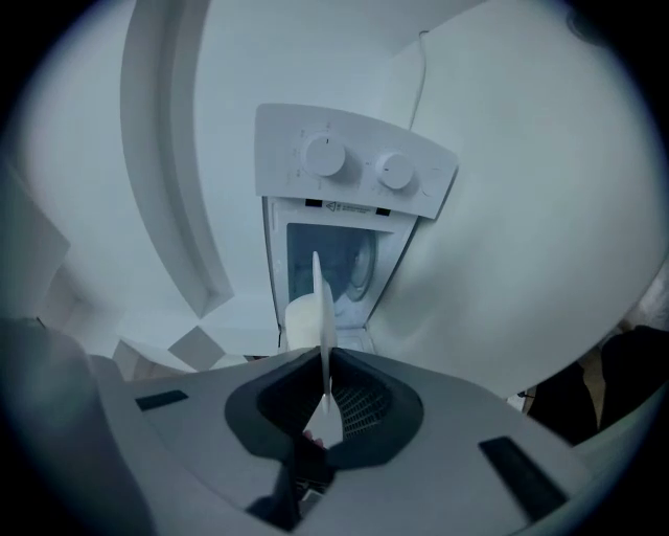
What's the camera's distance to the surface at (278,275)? 0.273 meters
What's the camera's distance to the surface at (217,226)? 0.525 meters
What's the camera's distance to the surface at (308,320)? 0.129 meters
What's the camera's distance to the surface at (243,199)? 0.479 meters
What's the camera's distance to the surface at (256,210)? 0.516 meters
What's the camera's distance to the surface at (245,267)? 0.669 meters
